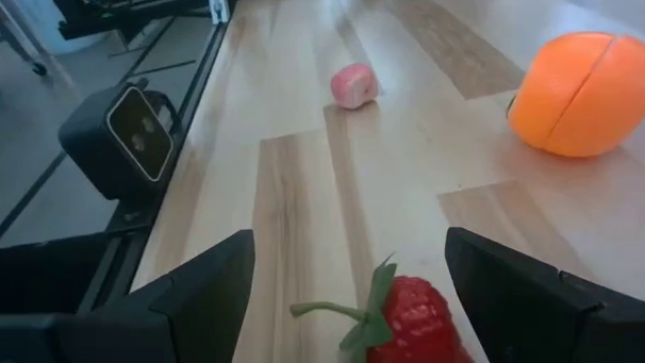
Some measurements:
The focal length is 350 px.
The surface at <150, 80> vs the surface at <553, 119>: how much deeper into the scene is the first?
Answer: Around 7.5 in
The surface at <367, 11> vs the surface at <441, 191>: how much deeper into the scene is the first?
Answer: Around 8.3 in
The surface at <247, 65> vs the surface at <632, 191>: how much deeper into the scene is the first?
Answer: Around 6.9 in
